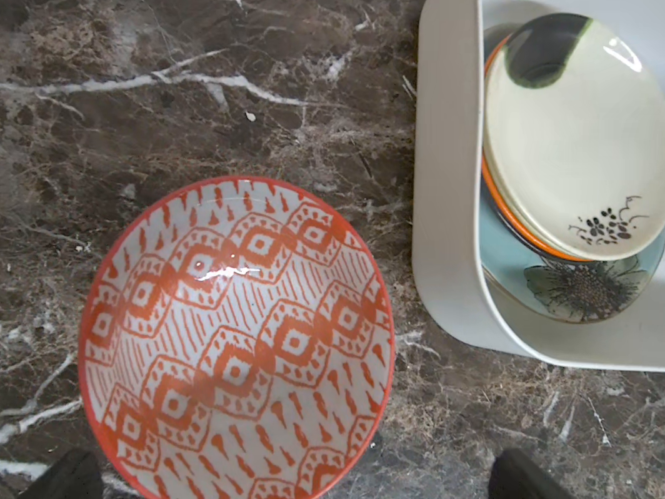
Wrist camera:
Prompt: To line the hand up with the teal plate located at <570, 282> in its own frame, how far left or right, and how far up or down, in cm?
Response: In the end effector's frame, pointing the fingers straight at the teal plate located at <570, 282> calls for a shift of 18.9 centimetres to the right and 6.6 centimetres down.

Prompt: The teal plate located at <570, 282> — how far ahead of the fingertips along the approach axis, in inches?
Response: The fingertips would draw level with the teal plate located at <570, 282> after a forward move of 6.9 inches.

